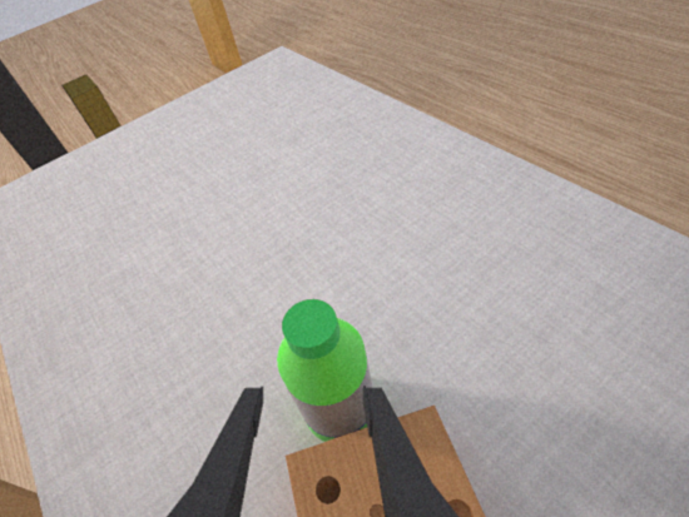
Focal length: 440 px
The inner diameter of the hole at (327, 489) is 1.5 cm.
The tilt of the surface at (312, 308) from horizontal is 0°.
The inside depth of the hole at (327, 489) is 2.4 cm.
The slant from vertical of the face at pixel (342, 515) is 90°.
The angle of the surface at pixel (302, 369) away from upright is 30°.
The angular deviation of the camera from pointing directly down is 40°.
